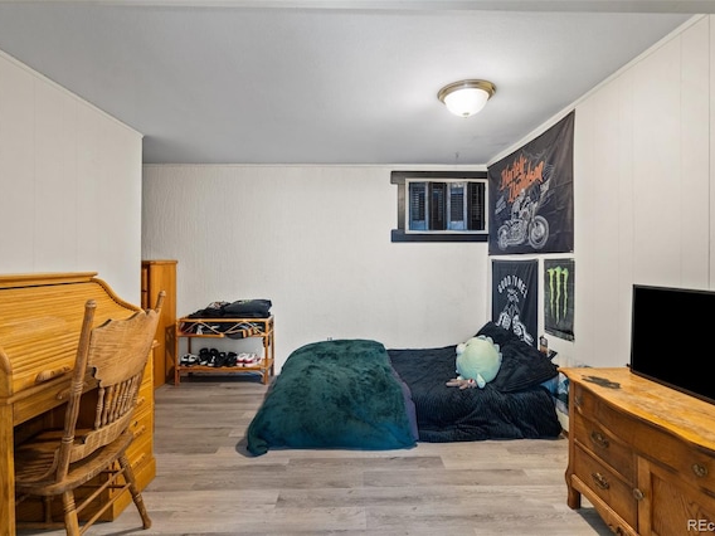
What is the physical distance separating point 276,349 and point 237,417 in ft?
4.27

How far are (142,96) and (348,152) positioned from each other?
1891 millimetres

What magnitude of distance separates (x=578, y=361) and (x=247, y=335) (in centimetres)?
304

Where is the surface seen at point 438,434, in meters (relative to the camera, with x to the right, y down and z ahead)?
(0.58, 1.19, 2.64)

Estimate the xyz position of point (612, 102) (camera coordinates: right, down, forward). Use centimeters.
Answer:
(155, -101, 223)

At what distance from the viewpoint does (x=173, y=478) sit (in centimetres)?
223

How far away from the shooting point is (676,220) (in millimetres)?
1798

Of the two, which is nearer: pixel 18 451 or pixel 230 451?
pixel 18 451

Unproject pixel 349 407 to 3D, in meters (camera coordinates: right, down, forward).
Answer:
(-0.06, 0.98, 2.62)

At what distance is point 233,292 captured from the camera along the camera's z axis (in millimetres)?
4392

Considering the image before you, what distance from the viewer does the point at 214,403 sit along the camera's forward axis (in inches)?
136

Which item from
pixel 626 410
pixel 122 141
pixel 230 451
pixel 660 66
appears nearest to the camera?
pixel 626 410

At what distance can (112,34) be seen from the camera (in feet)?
6.10

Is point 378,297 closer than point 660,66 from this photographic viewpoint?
No

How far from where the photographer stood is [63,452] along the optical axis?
1.40 metres

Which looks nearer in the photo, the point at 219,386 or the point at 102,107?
the point at 102,107

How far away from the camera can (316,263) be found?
173 inches

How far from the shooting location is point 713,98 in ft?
5.26

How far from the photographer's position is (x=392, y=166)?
4.36 metres

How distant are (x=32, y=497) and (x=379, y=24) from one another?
9.23 feet

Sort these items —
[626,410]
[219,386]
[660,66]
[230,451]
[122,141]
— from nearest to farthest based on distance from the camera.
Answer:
[626,410]
[660,66]
[230,451]
[122,141]
[219,386]

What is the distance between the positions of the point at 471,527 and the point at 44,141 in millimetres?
3276

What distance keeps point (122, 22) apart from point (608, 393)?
278cm
